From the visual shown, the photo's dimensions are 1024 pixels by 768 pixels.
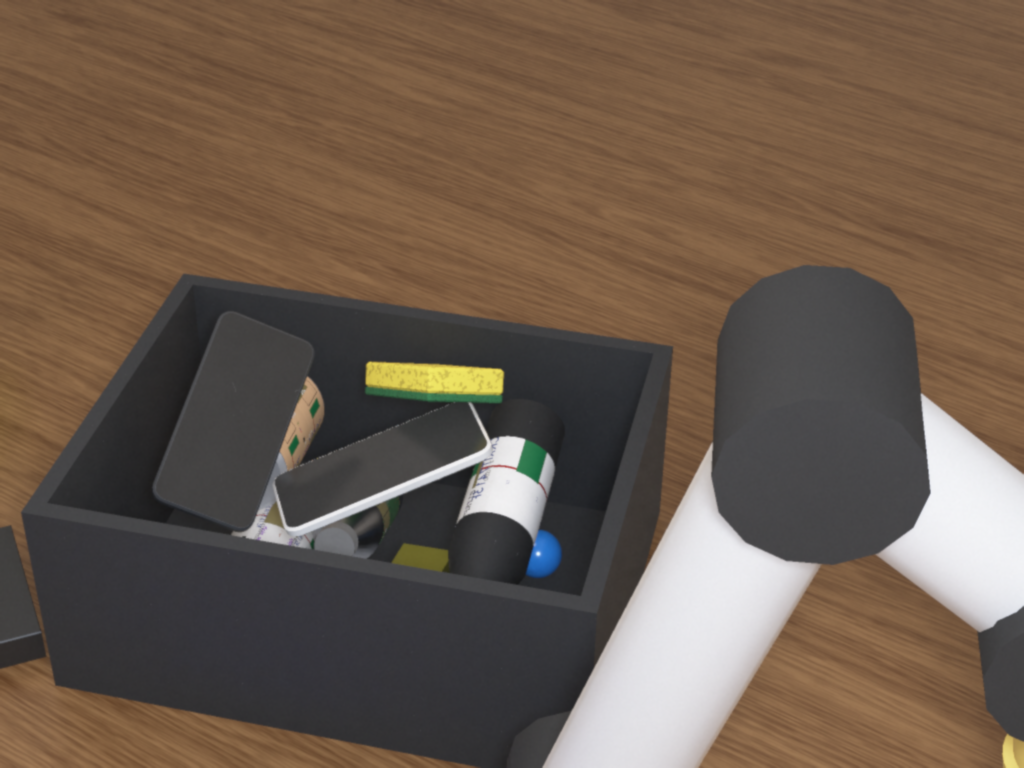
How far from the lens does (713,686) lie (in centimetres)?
99.2

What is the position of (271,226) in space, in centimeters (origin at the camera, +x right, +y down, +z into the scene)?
(-24.2, -15.9, 186.1)

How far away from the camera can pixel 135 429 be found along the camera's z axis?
55.28 inches

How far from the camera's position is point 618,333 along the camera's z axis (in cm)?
172.2

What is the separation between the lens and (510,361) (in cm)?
144.9

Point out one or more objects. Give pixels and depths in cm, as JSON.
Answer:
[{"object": "phone", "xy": [380, 468], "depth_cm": 134.8}, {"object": "ball", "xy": [544, 555], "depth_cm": 143.1}]

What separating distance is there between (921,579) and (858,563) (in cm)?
54.8

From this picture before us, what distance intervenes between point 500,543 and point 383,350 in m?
0.217

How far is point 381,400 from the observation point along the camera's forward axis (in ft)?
4.933

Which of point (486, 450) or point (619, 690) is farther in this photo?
point (486, 450)

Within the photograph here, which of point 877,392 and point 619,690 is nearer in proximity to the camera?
point 877,392

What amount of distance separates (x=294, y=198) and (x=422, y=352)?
1.623 feet

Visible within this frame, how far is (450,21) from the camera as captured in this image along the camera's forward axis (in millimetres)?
2229

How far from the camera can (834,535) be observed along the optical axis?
894 millimetres

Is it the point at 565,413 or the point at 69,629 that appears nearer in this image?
the point at 69,629

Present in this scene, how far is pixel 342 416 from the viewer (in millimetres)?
1524

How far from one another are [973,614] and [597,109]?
3.955ft

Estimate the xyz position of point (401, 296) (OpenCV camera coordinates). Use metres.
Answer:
(-0.106, -0.084, 1.766)
